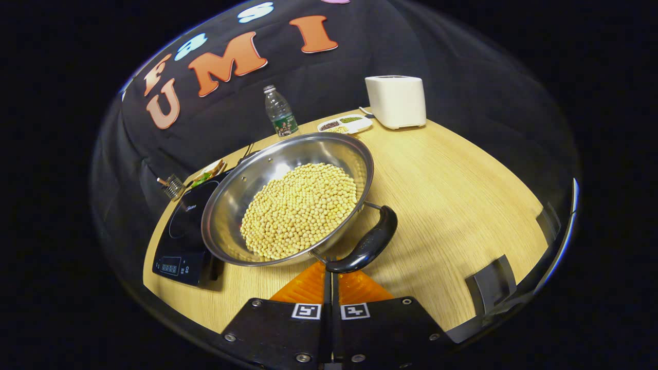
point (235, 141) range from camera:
26.8 in
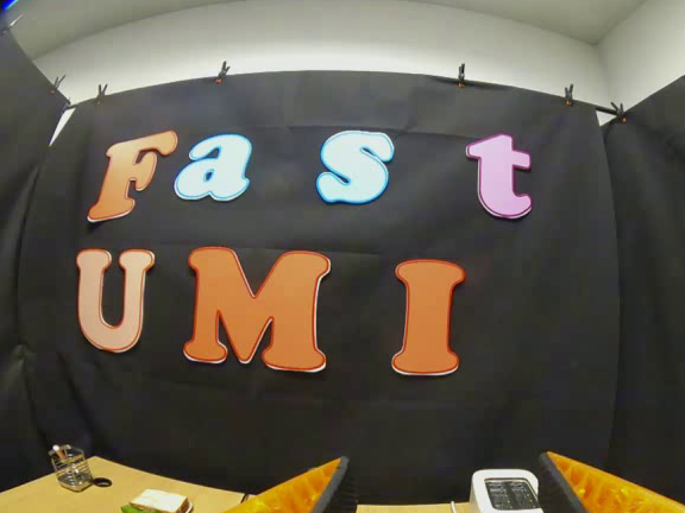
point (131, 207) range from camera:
37.6 in
